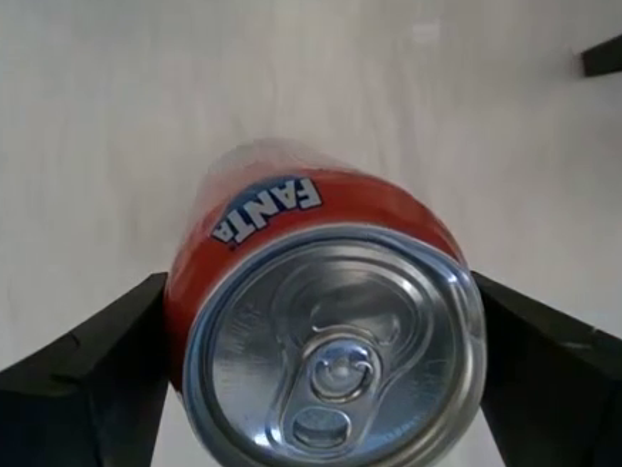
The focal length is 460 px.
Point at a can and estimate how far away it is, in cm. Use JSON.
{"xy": [325, 319], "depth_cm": 7.9}
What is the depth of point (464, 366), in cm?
8.1
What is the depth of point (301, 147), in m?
0.197
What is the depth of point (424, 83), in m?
0.195
